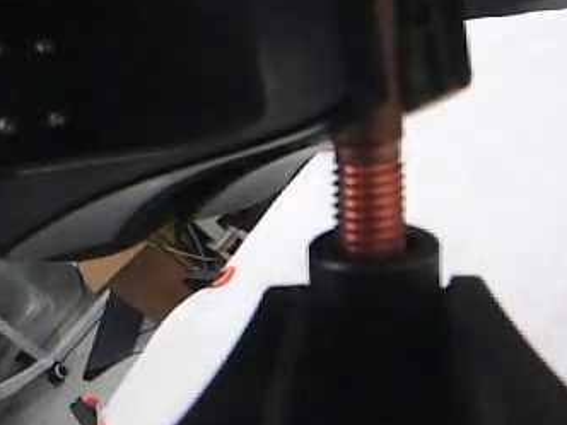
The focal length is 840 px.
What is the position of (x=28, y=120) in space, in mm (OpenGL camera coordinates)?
(-39, 14, -132)

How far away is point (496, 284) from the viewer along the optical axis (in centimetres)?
48.0

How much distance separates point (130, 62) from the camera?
12.0cm

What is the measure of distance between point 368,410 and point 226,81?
47 mm

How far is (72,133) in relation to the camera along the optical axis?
0.424 feet

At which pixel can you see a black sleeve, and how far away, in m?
[374, 364], 0.109 m

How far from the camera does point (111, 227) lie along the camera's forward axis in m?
0.139

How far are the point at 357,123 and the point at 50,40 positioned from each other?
4.9 centimetres

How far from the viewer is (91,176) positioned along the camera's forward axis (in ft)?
0.425

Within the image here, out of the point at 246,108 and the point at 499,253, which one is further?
the point at 499,253

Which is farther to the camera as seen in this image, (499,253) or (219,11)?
(499,253)

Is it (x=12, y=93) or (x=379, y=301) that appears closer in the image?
(x=379, y=301)

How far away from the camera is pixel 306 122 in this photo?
10.7cm

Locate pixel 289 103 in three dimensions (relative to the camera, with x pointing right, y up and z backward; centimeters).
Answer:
(0.1, 1.4, -10.7)

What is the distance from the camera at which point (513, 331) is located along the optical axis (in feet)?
0.350

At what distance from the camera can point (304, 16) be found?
10.4 centimetres
